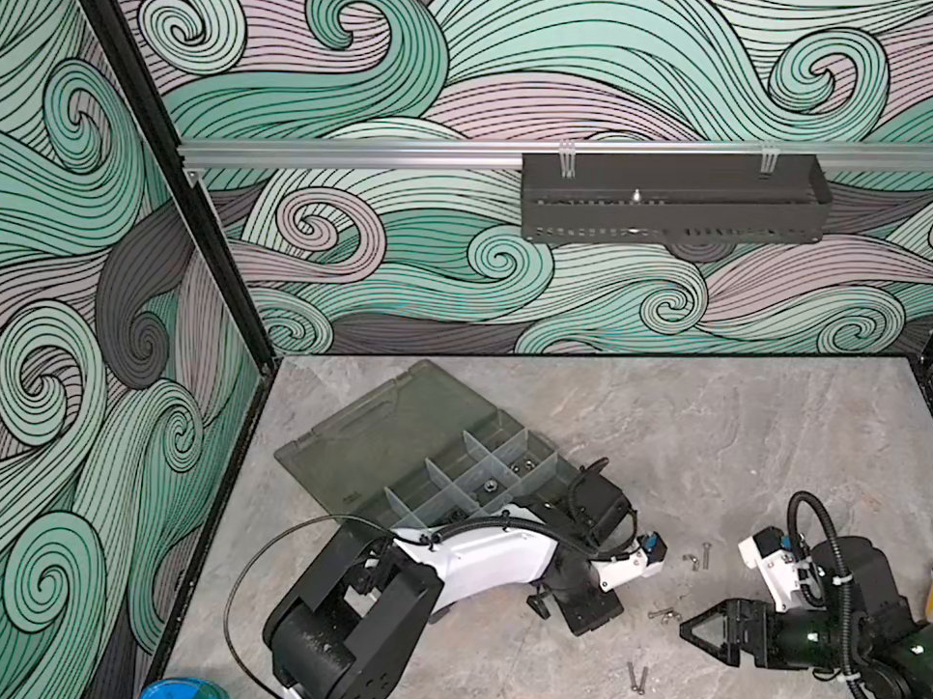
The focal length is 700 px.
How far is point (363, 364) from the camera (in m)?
1.23
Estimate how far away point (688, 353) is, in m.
1.26
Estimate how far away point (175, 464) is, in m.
1.00
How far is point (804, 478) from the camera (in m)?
1.07
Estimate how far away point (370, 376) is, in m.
1.22
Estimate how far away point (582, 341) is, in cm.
126.6
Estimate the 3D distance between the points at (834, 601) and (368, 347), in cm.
91.3
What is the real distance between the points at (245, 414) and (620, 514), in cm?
75.4
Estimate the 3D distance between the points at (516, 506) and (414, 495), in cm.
40.5
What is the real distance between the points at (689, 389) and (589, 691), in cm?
53.5
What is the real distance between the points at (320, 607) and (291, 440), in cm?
65.4
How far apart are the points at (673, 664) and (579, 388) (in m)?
0.49
